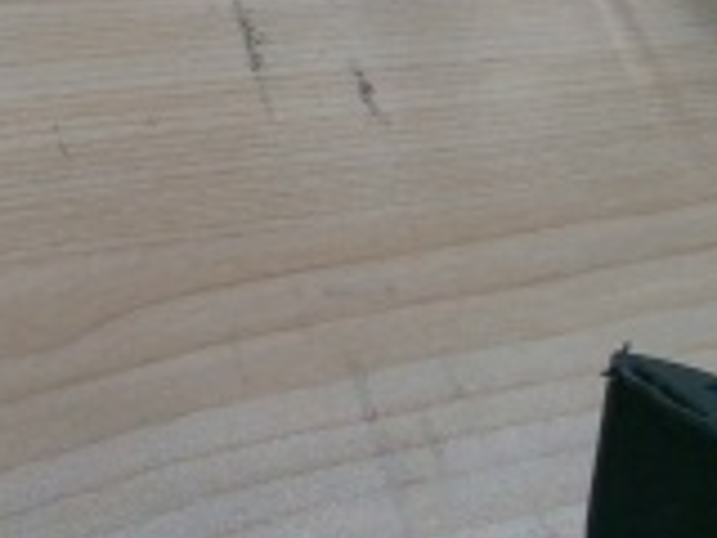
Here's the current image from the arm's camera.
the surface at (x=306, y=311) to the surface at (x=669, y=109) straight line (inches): 3.8
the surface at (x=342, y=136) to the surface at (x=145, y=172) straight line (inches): 1.6
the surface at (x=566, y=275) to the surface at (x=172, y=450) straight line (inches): 3.2
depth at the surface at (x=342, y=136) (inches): 8.0
